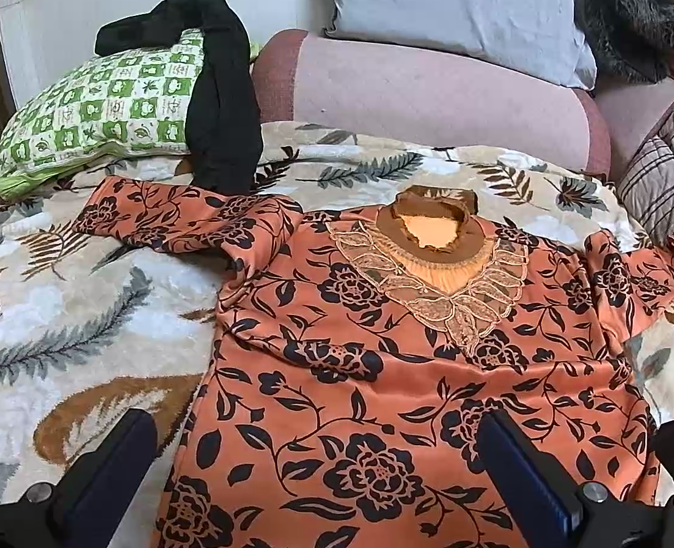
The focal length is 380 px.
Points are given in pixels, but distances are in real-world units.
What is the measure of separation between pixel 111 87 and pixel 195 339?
454mm

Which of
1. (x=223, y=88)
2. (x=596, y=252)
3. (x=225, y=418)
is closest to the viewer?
(x=225, y=418)

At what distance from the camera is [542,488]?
68 millimetres

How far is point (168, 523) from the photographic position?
8.10 inches

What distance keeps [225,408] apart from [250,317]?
88 millimetres

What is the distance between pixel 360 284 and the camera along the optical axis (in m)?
0.409

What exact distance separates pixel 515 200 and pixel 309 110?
15.78 inches

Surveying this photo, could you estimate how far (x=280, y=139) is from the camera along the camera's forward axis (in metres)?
0.618

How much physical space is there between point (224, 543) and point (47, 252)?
1.531 ft

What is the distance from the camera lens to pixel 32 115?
450 mm

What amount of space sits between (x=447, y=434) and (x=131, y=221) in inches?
18.24

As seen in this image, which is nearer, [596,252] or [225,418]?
[225,418]

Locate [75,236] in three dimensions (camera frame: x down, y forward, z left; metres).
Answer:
(-0.063, 0.453, 0.381)

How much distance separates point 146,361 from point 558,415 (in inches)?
15.59

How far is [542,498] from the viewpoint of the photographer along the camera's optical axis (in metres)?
0.067

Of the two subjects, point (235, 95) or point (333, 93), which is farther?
point (333, 93)

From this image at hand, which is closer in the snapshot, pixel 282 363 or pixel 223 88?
pixel 282 363

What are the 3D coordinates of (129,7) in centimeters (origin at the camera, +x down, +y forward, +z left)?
(-73.3, 70.1, 53.2)

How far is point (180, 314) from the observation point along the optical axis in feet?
1.191

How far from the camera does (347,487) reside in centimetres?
23.5

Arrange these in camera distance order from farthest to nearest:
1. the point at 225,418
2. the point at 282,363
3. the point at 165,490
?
the point at 282,363, the point at 225,418, the point at 165,490

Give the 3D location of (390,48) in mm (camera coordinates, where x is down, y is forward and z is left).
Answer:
(-463, 666, -115)

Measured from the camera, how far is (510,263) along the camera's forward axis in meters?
0.460
